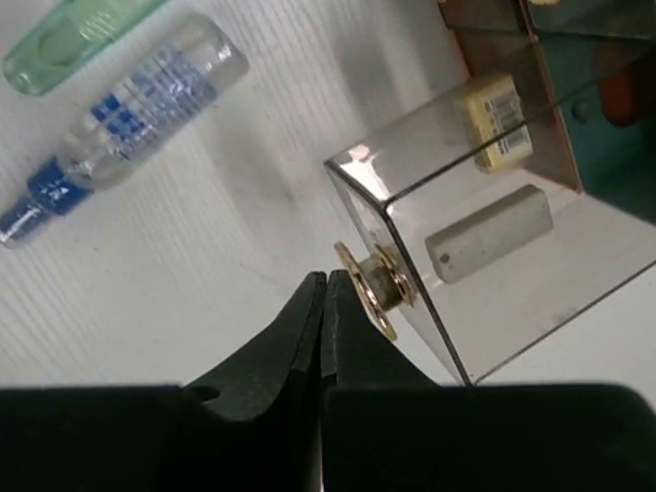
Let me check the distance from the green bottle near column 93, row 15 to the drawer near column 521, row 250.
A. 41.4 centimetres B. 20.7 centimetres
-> B. 20.7 centimetres
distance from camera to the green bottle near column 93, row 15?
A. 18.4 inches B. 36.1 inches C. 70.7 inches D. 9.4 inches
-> D. 9.4 inches
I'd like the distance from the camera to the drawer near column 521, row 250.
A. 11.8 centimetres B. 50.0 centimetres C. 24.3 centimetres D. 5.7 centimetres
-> C. 24.3 centimetres
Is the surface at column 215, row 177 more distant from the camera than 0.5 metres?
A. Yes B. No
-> B. No
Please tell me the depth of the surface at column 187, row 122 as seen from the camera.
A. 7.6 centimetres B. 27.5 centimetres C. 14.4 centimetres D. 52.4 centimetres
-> B. 27.5 centimetres
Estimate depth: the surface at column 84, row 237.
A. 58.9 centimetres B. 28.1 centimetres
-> B. 28.1 centimetres
